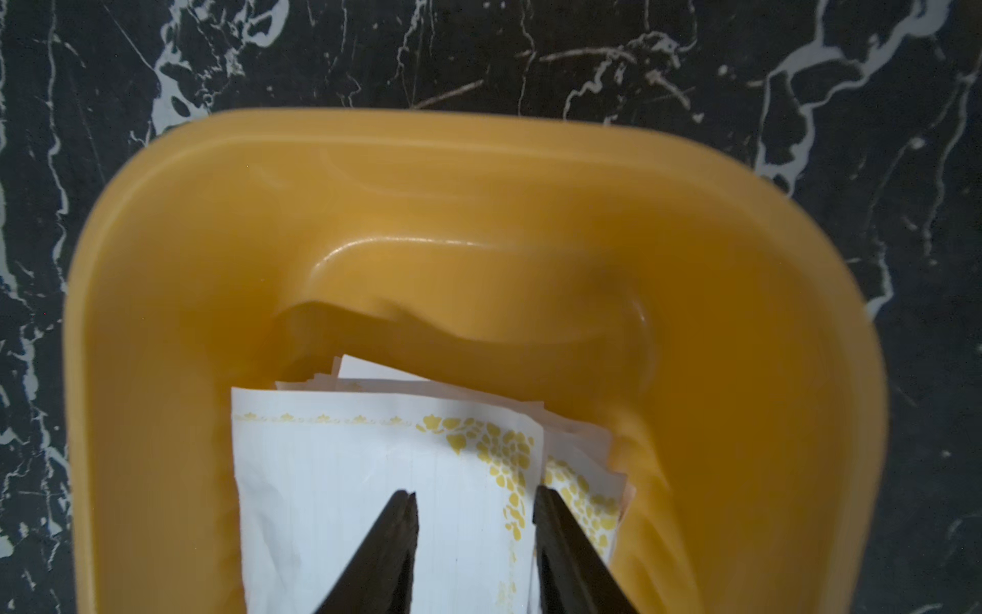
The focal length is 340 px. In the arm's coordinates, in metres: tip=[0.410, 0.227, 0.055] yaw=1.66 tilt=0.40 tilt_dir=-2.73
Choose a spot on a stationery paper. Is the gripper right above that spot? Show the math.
Stationery paper: at (346, 479)
Where the gripper would land: (484, 482)
Offset right in the picture ≈ -0.044 m
Offset up in the picture ≈ -0.002 m
Picture right, in the arm's axes = (cos(yaw), sin(yaw)) = (cos(1.66), sin(1.66)) = (-0.089, 0.996)
Picture up, in the arm's axes = (-sin(yaw), cos(yaw)) = (-0.996, -0.089)
Move = offset right · picture right + offset up · picture up = -0.044 · (-0.089, 0.996) + (-0.002) · (-0.996, -0.089) = (0.006, -0.044) m
Goal = tip + move = (0.410, 0.227) + (0.006, -0.044) = (0.416, 0.183) m
Distance to move = √(0.006² + (-0.044)²) = 0.044 m
Lined up (within 0.02 m)? 0.044 ≥ 0.02, so no
